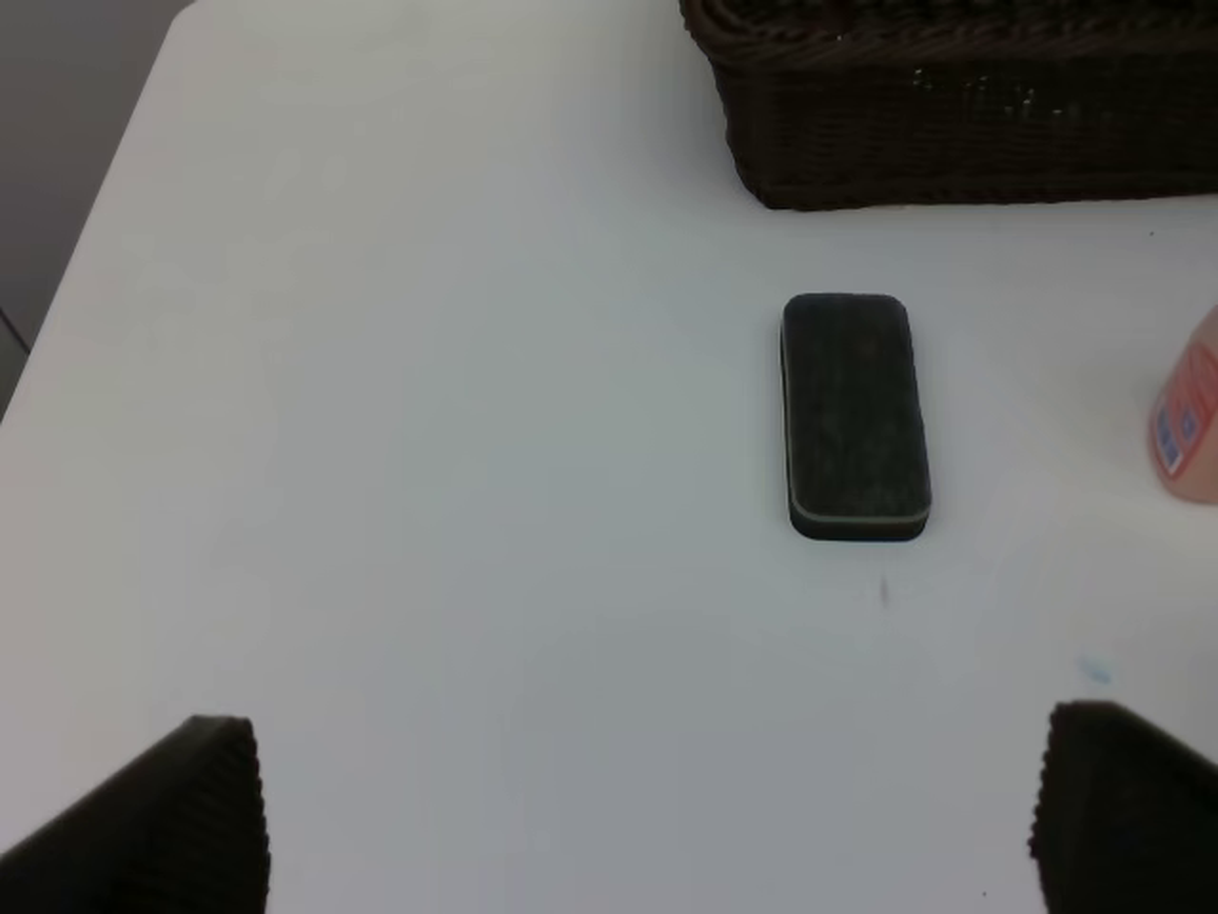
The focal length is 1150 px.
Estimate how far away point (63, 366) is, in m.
0.48
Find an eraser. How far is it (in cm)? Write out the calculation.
Location: (857, 440)
Opposite edges: (785, 420), (920, 413)
Size in pixels = sqrt((920 - 785)^2 + (420 - 413)^2) = 135 px
Physical size ≈ 5.1 cm
Depth = focal length * physical size / size in pixels = 1150 * 5.1 / 135 = 43.4 cm
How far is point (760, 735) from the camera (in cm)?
38.3
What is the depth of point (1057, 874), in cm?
11.1
